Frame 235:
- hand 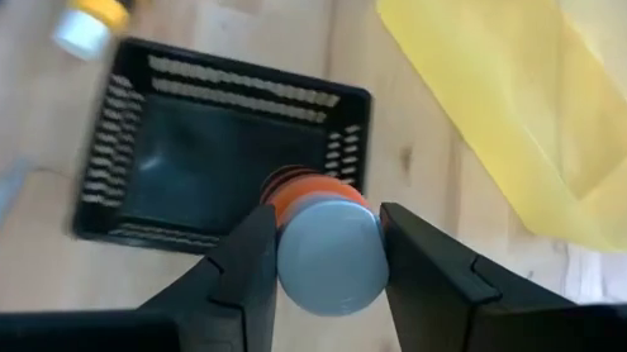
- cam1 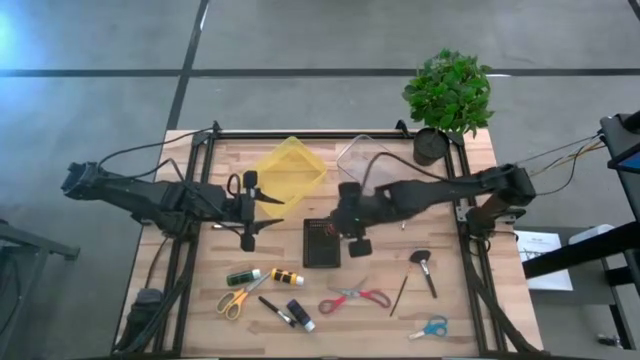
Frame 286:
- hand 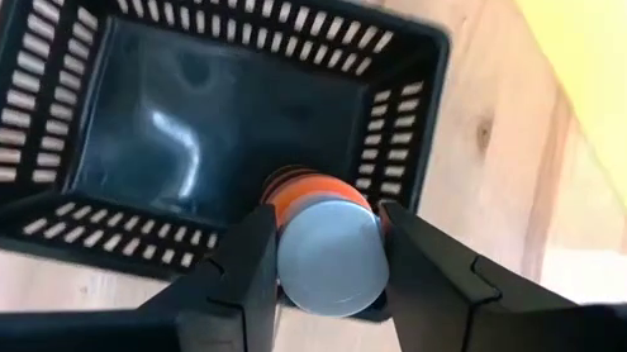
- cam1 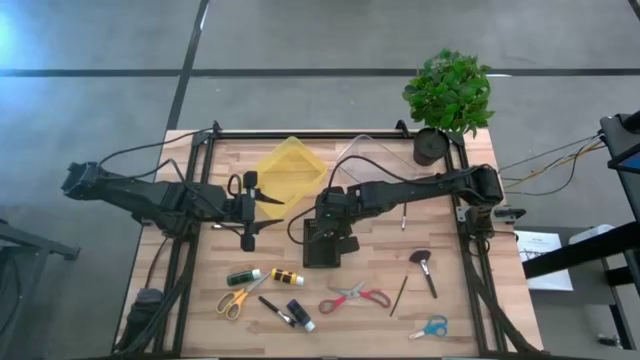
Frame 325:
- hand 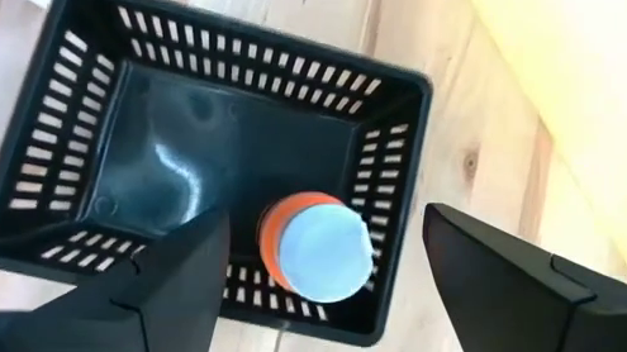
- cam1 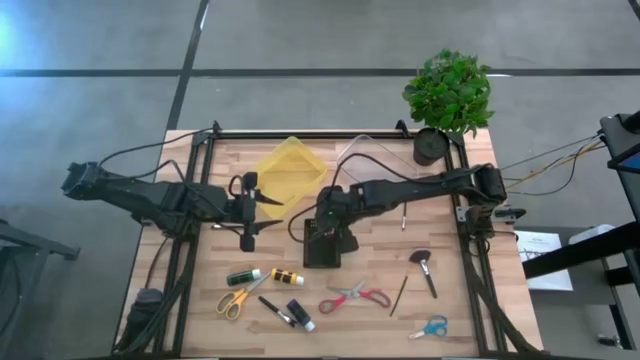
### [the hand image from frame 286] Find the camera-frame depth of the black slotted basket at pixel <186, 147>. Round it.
Estimated at 19 centimeters.

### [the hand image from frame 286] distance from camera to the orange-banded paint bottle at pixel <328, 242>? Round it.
The camera is 9 centimeters from the orange-banded paint bottle at pixel <328, 242>.

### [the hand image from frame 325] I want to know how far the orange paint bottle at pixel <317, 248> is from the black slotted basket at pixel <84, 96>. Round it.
I get 13 centimeters.

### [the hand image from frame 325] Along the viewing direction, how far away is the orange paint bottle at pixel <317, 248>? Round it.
I'd estimate 11 centimeters.

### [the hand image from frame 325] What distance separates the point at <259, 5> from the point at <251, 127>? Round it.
7 centimeters or so.

